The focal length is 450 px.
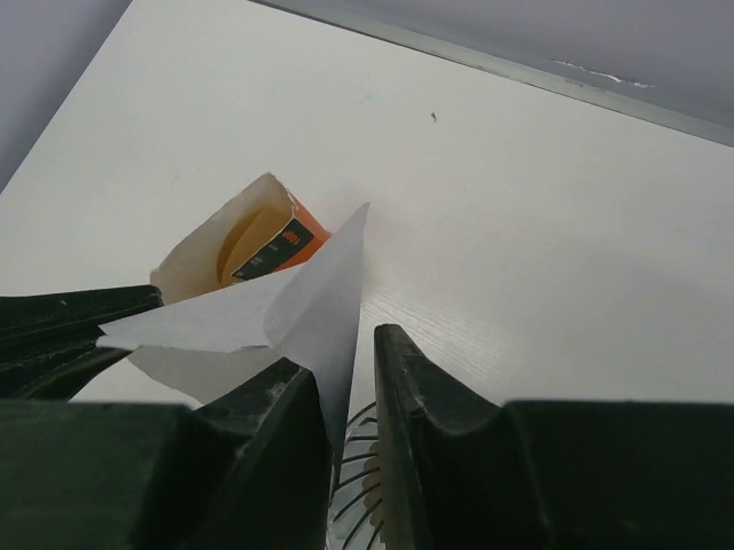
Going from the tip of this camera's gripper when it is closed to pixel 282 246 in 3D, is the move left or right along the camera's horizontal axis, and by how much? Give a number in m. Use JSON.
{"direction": "left", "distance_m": 0.064}

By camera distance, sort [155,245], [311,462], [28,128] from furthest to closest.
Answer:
[28,128] > [155,245] > [311,462]

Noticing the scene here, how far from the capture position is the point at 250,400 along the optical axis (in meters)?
0.078

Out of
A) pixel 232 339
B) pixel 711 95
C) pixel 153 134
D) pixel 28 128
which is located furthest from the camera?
pixel 28 128

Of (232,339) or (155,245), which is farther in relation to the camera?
(155,245)

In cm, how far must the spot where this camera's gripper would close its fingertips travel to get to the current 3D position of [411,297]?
30.1

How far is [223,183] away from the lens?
1.784 ft

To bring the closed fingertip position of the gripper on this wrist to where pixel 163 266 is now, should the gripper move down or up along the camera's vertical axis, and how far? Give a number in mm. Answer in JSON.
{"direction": "up", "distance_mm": 23}

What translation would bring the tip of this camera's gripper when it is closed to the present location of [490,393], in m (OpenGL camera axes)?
(0.116, -0.091, -0.254)

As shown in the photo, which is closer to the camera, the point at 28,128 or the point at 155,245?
the point at 155,245

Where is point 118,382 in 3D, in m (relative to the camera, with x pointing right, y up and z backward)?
(-0.279, -0.126, -0.507)

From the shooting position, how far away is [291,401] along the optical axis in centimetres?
7.9

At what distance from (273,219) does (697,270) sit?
36.8cm

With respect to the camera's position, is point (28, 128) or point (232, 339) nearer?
point (232, 339)

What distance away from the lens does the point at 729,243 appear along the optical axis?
0.384 metres

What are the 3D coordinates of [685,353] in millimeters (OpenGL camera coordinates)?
(268, -69, -372)

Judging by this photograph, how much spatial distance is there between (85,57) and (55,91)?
69mm

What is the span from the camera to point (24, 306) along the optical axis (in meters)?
0.112

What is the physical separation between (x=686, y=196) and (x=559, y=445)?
47.2 centimetres

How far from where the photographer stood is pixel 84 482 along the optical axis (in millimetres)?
29

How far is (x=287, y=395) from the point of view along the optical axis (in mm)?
81

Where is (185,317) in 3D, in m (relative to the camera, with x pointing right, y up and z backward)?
(-0.054, -0.014, -0.136)

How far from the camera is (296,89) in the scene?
553 millimetres

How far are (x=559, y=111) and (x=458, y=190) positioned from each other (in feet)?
0.427

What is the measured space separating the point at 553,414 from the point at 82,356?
12.3 centimetres

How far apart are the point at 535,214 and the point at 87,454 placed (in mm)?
450

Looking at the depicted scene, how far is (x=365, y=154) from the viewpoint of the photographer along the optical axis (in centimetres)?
50.3
